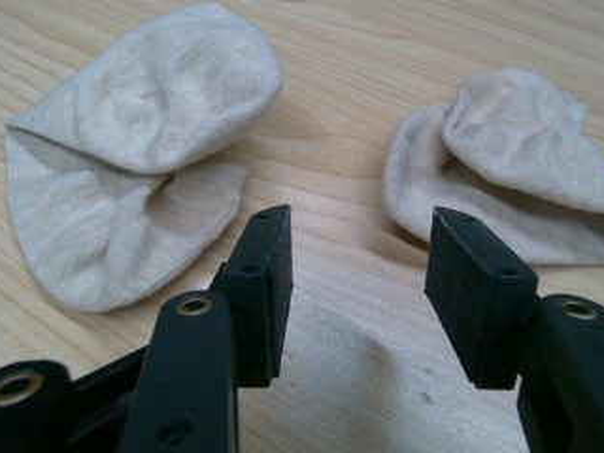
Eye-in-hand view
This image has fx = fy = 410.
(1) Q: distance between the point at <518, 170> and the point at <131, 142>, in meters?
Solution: around 0.128 m
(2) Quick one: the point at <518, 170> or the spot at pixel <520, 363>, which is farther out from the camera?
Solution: the point at <518, 170>
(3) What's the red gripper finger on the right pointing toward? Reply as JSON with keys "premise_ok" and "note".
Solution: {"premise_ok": false, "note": "The right gripper finger is black, not red."}
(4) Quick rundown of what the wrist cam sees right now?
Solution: Two pale, folded pieces of knit fabric that look like socks are lying on a light wood-grain surface, one on the left and one on the right. The black gripper jaws are open in the foreground, with nothing held between them.
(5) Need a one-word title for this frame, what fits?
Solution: Socks
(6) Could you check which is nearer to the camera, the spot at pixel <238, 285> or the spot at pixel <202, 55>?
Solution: the spot at pixel <238, 285>
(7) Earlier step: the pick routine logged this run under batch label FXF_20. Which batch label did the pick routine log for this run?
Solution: The run was logged under batch label FXF_20.
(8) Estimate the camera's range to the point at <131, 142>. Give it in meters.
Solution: around 0.134 m
